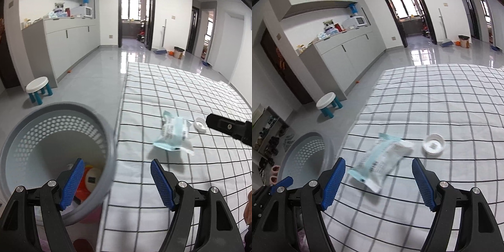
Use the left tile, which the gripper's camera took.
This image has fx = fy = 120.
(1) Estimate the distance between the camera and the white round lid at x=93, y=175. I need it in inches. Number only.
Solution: 12.0
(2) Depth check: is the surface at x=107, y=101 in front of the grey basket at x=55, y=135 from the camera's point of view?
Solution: No
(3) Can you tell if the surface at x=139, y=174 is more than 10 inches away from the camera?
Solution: No
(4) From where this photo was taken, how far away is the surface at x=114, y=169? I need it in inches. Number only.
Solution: 6.7
